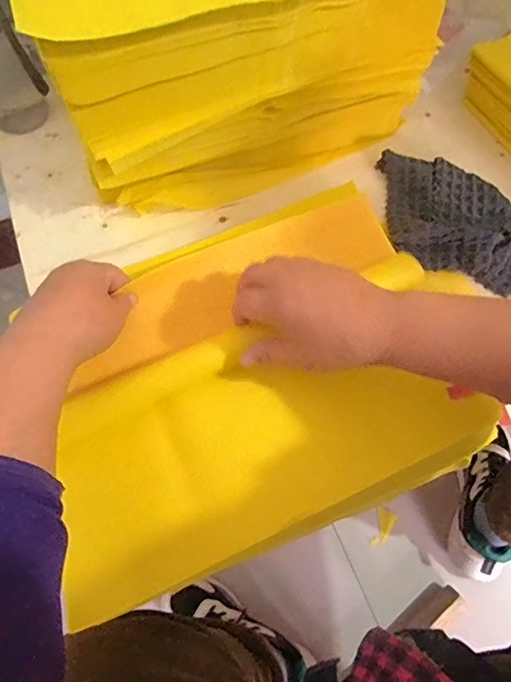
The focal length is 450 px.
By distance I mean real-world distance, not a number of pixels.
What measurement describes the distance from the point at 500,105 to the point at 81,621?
0.656m

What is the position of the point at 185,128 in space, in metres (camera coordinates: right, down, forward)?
(-0.066, -0.200, 0.420)

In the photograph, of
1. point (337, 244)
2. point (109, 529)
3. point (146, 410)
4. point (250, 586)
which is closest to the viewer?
point (109, 529)

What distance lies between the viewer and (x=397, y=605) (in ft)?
2.323

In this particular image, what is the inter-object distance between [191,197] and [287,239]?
6.05 inches

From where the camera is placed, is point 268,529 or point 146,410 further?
point 146,410

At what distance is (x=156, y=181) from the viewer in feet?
1.618

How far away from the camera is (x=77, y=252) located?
48.8 cm

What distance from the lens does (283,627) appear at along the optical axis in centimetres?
69.2

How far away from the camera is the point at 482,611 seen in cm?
69.6

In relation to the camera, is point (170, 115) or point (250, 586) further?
point (250, 586)

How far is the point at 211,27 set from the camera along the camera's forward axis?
0.346 meters

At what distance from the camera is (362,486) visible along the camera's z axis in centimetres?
35.5

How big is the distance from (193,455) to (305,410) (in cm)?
9.7

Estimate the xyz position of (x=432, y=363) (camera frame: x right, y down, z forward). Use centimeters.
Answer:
(11.4, 1.5, 28.6)

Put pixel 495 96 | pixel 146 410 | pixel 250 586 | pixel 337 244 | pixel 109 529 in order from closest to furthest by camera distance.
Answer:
pixel 109 529 → pixel 146 410 → pixel 337 244 → pixel 495 96 → pixel 250 586

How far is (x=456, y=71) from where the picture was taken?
564mm

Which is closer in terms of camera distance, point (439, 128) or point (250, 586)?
point (439, 128)

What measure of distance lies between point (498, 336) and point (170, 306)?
0.258 m

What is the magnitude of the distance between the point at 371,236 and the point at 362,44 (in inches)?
7.01

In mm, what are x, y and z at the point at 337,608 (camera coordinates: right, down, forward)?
(129, 421, 709)

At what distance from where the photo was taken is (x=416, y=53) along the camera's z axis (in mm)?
447

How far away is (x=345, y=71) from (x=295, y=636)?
29.90 inches
